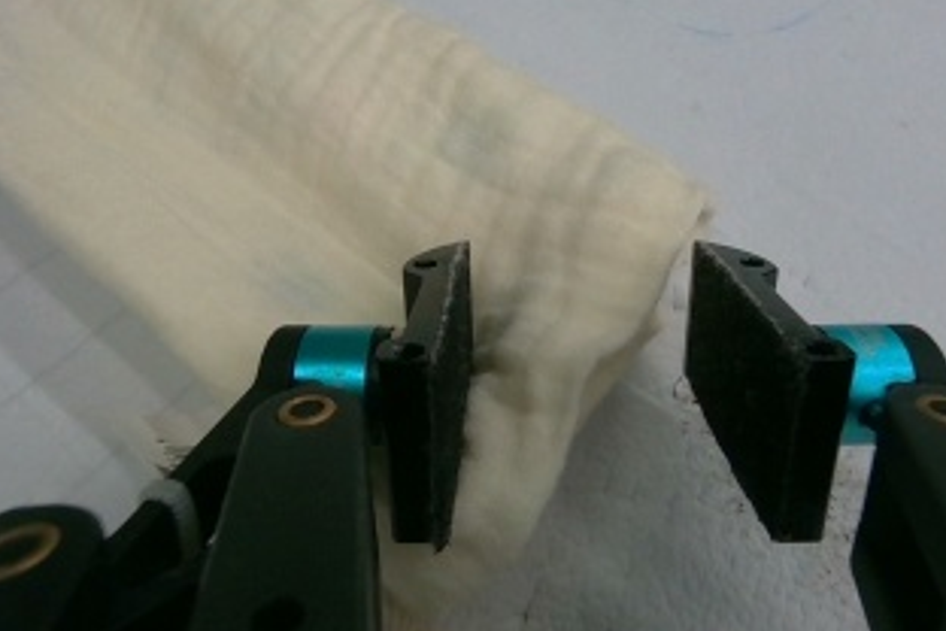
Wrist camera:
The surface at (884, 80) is 0 mm above the table.
